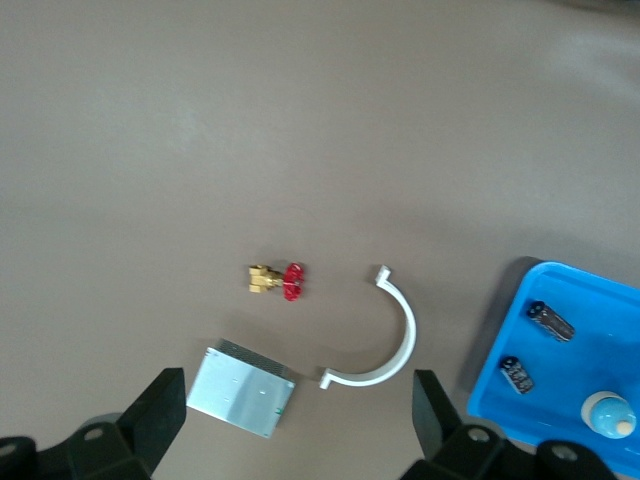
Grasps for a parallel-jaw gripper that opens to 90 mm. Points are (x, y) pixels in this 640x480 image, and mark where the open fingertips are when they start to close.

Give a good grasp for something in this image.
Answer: [[293, 252], [293, 305]]

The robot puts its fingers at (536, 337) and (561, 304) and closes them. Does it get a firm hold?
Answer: Yes

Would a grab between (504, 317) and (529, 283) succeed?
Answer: No

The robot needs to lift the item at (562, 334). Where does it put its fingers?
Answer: [[535, 331], [559, 306]]

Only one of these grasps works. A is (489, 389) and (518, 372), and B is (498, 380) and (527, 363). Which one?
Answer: B

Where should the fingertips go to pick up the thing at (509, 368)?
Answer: [[497, 380], [527, 363]]

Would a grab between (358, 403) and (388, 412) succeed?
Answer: No

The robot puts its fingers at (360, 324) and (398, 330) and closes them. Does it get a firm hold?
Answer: No

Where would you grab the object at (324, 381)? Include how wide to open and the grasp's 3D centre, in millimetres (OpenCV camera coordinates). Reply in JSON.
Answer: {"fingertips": [[389, 340], [418, 351]], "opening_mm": 47, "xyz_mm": [118, 148, 564]}

